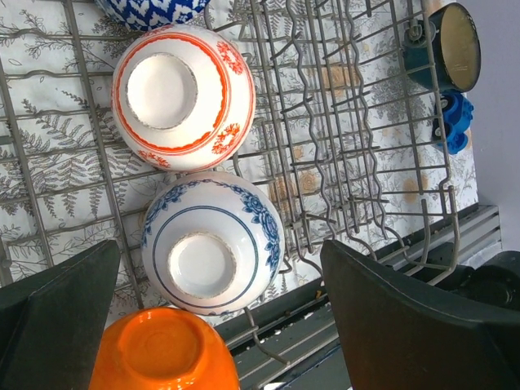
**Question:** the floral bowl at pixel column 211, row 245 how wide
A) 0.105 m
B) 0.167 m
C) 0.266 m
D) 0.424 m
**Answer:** A

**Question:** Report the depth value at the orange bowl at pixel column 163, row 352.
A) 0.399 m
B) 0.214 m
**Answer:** B

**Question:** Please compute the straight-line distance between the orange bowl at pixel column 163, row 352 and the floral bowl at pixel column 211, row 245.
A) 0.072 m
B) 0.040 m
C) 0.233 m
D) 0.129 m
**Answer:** A

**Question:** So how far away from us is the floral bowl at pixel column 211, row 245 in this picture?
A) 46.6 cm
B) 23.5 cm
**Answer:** B

